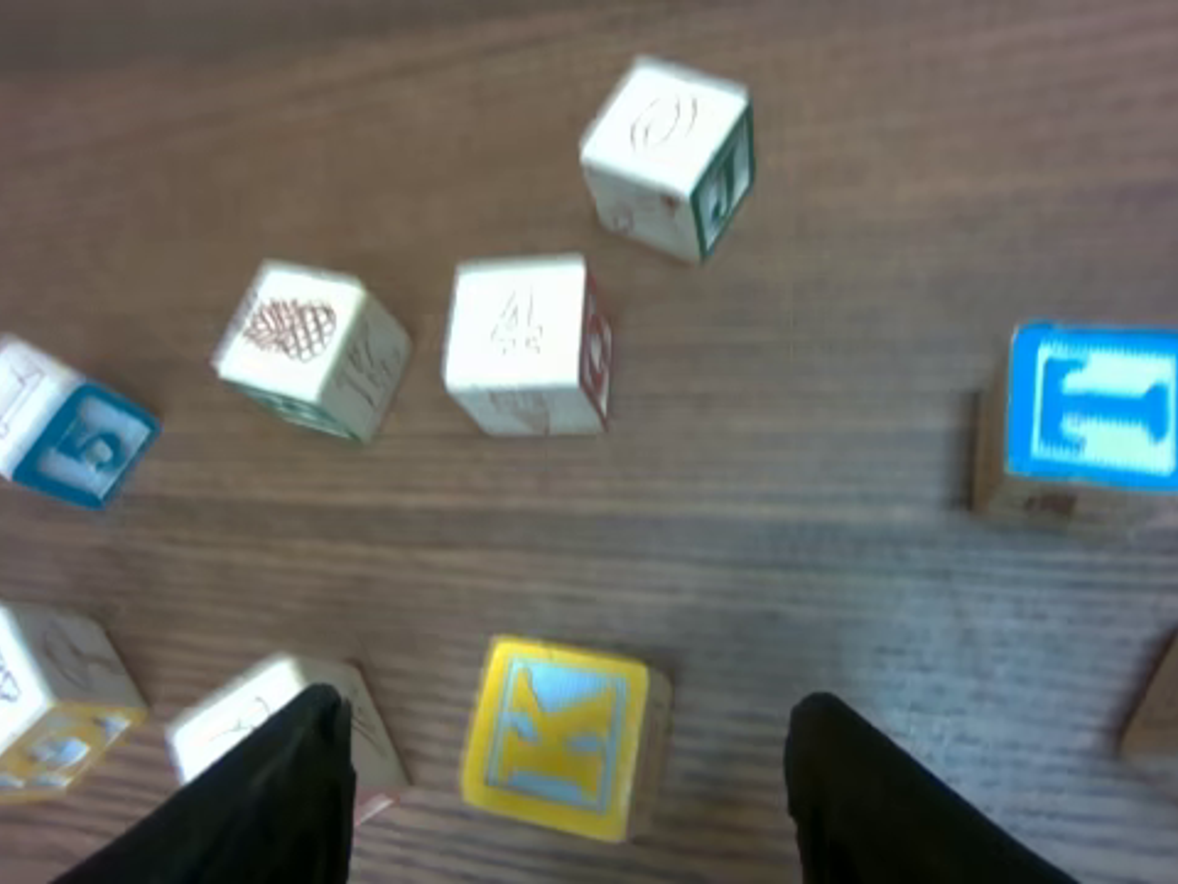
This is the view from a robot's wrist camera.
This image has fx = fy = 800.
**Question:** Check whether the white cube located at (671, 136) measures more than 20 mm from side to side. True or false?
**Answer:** True.

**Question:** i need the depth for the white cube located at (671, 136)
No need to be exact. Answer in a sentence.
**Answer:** The camera's distance to the white cube located at (671, 136) comes out to 183 mm.

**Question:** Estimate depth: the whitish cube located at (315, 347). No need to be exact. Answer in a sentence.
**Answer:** Relative to the camera, the whitish cube located at (315, 347) sits at a depth of 184 mm.

